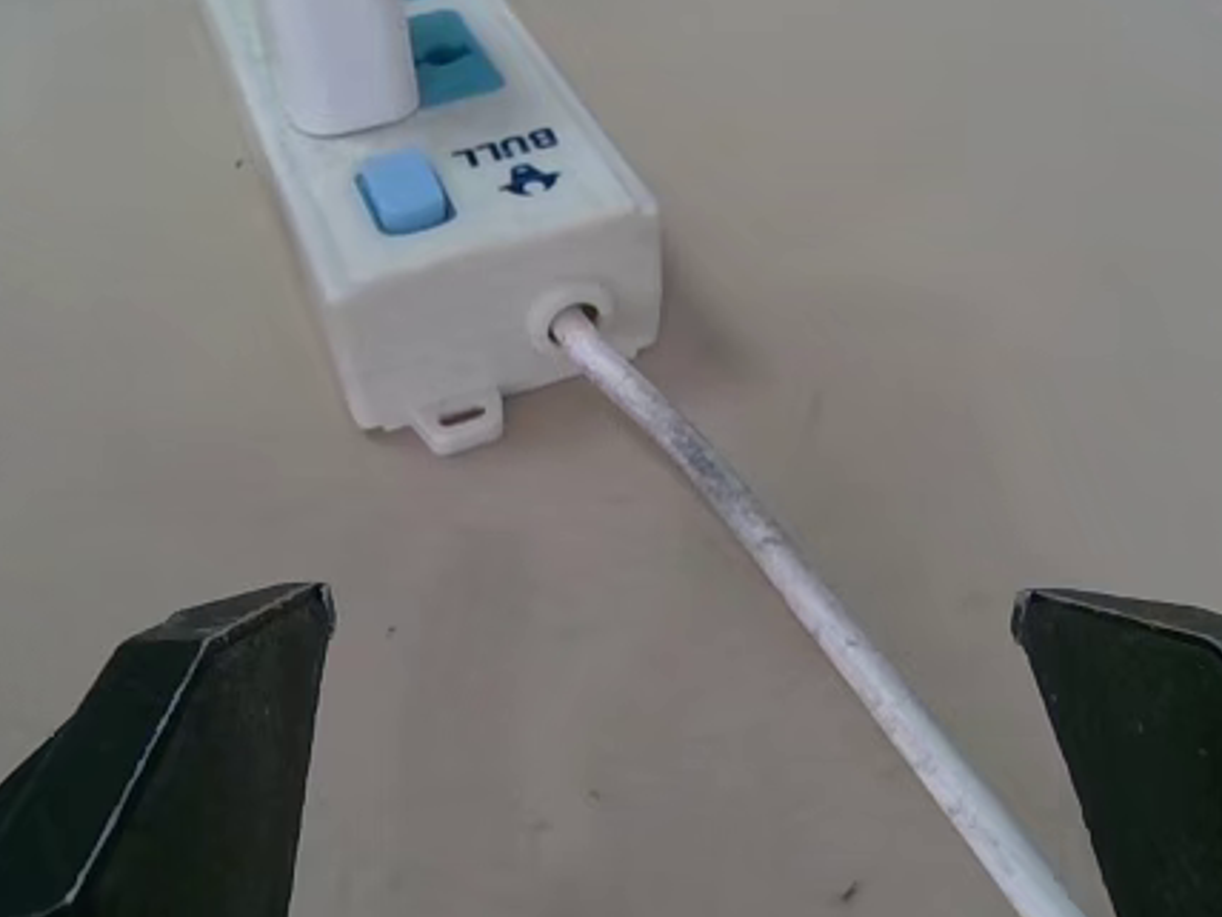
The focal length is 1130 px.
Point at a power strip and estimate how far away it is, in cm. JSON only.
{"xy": [483, 215], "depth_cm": 18.7}
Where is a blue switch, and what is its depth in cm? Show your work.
Location: (404, 187)
Endpoints: (369, 209), (438, 174)
Apparent size = √((438 − 369)² + (209 − 174)²) = 77 px
True size ≈ 1.3 cm
Depth = focal length × true size / apparent size = 1130 × 1.3 / 77 = 19.1 cm
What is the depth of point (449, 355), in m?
0.193
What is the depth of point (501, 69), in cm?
21.5
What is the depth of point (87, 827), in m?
0.062
